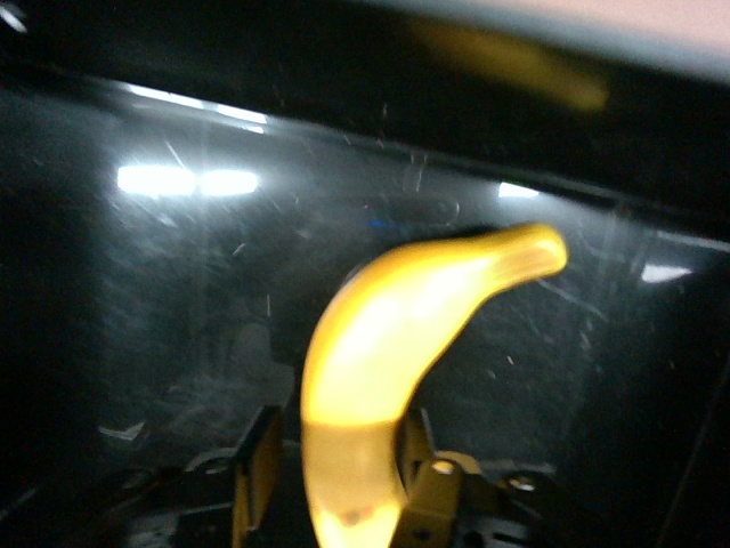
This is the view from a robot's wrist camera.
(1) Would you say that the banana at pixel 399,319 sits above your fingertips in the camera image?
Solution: yes
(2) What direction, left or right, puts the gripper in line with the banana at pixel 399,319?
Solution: right
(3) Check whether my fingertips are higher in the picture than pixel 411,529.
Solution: yes
